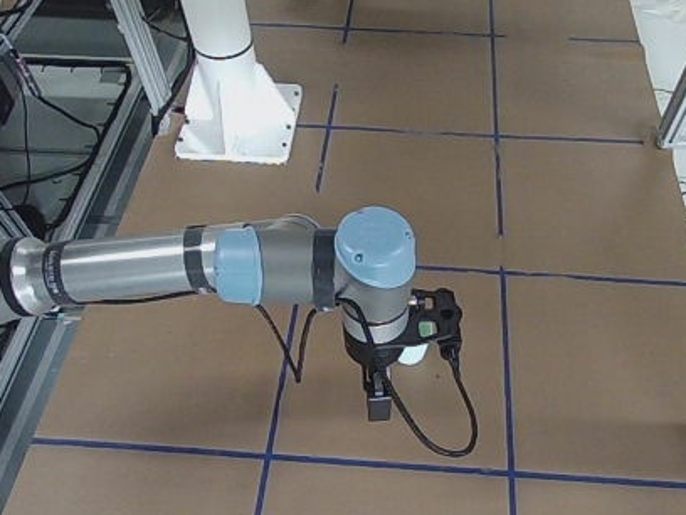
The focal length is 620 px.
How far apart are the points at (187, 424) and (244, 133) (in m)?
0.692
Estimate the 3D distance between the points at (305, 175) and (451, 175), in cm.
32.8
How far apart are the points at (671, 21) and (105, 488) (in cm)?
198.4
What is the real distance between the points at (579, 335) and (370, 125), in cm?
70.6
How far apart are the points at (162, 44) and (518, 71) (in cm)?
87.6
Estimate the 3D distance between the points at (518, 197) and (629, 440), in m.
0.562
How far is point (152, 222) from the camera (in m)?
1.314
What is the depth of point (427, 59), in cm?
164.5
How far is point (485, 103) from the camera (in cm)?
153.7
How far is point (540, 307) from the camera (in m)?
1.195
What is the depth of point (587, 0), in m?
1.805
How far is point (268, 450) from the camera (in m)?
1.032
